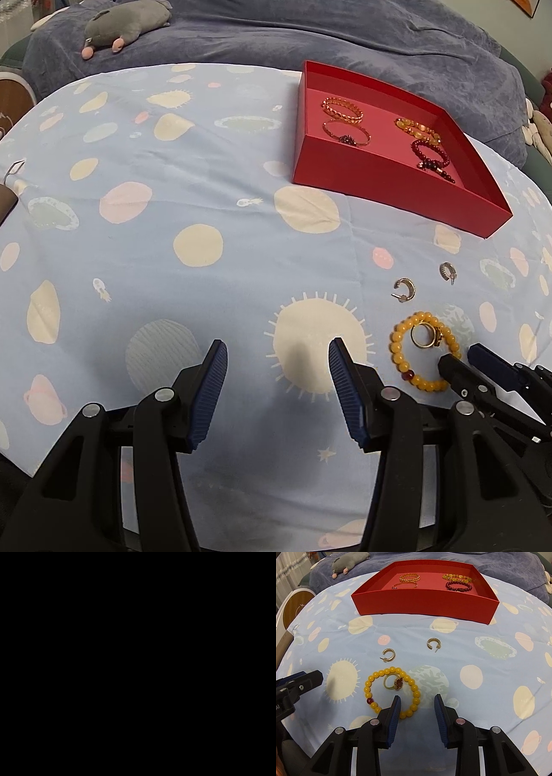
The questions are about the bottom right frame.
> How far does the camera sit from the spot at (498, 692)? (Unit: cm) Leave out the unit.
11.6
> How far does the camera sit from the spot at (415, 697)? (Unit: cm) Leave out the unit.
12.7
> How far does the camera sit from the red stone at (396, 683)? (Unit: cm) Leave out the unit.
13.6
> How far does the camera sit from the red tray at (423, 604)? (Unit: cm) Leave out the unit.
17.0
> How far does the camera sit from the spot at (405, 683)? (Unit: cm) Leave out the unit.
13.6
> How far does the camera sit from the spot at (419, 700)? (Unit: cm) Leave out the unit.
12.4
